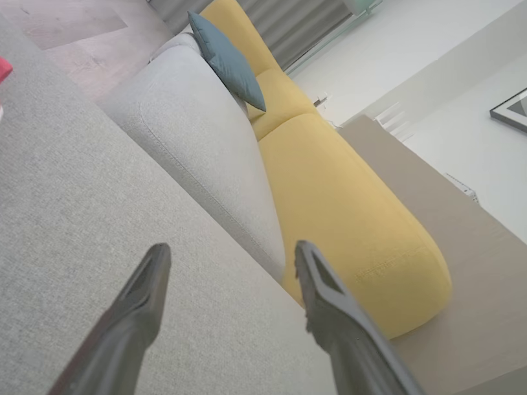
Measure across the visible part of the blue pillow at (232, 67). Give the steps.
Real size ≈ 66.2 cm
Edges: (188, 11), (265, 110)
Size in pixels = √((265 - 188)² + (110 - 11)²) = 125 px
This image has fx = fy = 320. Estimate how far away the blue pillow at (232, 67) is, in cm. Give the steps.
Distance from the camera = focal length · real size / size in pixels = 320 · 66.2 / 125 = 169.5 cm
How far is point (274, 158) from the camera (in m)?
1.431
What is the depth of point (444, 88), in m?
1.803
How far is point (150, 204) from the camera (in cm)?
34.9
